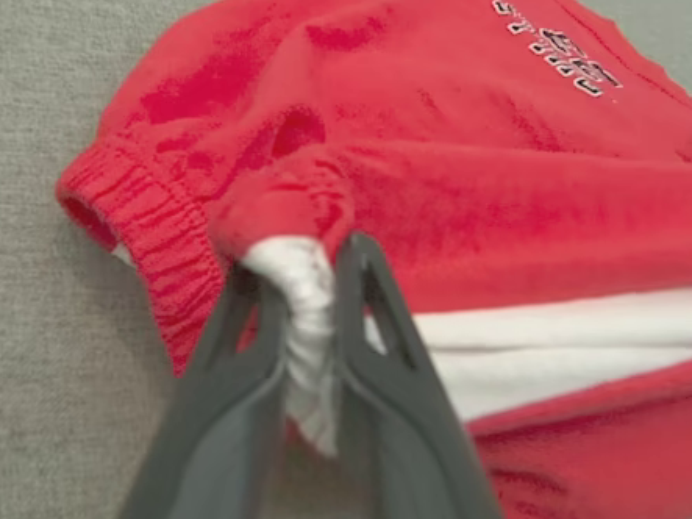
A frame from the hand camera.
Report the depth value at the spot at pixel x=149, y=258. Measure in inches. Tell me briefly. 6.2 in.
i need the depth for the spot at pixel x=530, y=250
Measure in inches. Tell me briefly. About 5.6 in.
What's the z-distance of the spot at pixel x=22, y=83 from the camera (inches)? Tell me briefly. I'd estimate 7.8 in.
For the spot at pixel x=89, y=496 and the spot at pixel x=183, y=118, which is farther from the camera? Tell me briefly. Looks like the spot at pixel x=183, y=118.
Could you estimate how far the spot at pixel x=74, y=219 is from the camera (inches)? Tell me briefly. Looks like 7.1 in.
how far is it the spot at pixel x=149, y=258 to the spot at pixel x=22, y=83
Measure in inches. Tell me briefly. Roughly 3.1 in in a straight line.
What's the camera depth reading for the spot at pixel x=58, y=279 (inches)? Tell me briefly. 6.7 in from the camera.
